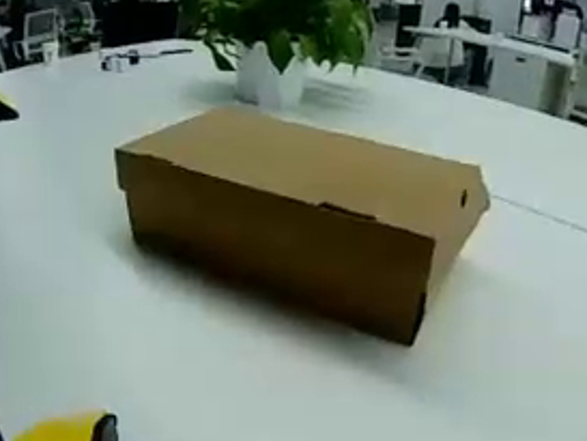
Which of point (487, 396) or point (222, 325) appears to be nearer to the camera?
point (487, 396)

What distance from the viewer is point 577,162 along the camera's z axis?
2.224ft

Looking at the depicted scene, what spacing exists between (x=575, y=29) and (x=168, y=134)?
5.566 meters

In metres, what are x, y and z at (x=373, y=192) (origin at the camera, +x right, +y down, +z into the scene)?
(0.057, -0.020, 0.320)

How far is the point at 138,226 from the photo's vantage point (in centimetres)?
43.1

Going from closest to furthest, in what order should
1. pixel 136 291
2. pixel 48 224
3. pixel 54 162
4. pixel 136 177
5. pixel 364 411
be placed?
pixel 364 411 < pixel 136 291 < pixel 136 177 < pixel 48 224 < pixel 54 162

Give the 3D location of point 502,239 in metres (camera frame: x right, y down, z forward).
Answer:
(0.219, 0.021, 0.443)

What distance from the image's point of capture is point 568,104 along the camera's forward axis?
8.726ft

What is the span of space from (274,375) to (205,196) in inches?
5.86

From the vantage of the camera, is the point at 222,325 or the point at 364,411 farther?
the point at 222,325

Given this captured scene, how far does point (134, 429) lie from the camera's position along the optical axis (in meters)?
0.246

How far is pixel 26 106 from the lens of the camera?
0.919 m

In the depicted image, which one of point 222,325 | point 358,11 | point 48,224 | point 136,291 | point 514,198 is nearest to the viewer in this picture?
point 222,325

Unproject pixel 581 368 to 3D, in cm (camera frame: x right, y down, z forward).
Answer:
(21.1, 11.4, 27.6)

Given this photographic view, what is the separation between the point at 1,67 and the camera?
4.232m

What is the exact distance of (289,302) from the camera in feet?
1.172

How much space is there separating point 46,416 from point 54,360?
52mm

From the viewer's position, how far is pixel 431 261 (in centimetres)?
27.1

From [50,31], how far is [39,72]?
402.9cm

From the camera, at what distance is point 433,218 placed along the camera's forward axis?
28.8 centimetres

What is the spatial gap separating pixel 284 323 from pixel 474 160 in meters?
0.455

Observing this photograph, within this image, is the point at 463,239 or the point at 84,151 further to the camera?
the point at 84,151

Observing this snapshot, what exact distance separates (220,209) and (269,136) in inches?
4.09
